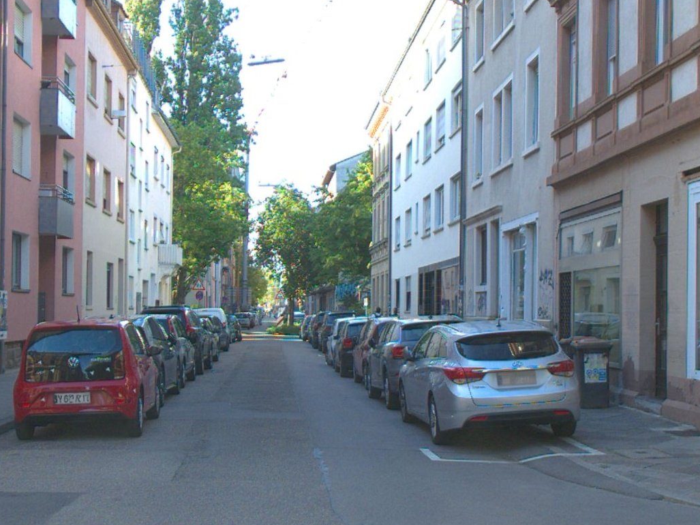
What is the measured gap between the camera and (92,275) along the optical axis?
37705 millimetres

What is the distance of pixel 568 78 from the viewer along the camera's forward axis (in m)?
22.4

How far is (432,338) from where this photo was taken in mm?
15435

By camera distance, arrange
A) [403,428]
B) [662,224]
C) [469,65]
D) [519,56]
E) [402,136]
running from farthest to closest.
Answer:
[402,136], [469,65], [519,56], [662,224], [403,428]

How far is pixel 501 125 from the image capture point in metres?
29.1

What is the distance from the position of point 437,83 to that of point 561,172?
18404 mm

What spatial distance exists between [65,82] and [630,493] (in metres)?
25.4

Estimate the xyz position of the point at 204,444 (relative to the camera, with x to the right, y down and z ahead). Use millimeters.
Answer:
(-1779, 2116, 13342)

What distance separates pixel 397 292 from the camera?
51917mm

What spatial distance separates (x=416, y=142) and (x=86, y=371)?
1262 inches

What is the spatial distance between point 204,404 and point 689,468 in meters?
9.73

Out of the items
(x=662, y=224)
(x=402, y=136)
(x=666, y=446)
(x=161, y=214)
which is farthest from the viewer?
(x=161, y=214)

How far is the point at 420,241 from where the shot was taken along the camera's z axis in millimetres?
43345

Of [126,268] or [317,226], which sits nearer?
[126,268]

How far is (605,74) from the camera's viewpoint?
19909 millimetres

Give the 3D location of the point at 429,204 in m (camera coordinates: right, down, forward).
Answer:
(2.98, -2.09, 42.02)

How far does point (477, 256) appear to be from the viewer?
31315 mm

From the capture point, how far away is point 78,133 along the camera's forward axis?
34440 millimetres

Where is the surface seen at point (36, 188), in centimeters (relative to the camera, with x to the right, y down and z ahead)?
(-813, -183, 2833)

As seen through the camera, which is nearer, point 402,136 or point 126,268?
point 126,268

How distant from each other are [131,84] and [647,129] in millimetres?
32951

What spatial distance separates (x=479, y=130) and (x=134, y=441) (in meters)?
20.0

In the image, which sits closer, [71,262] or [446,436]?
[446,436]
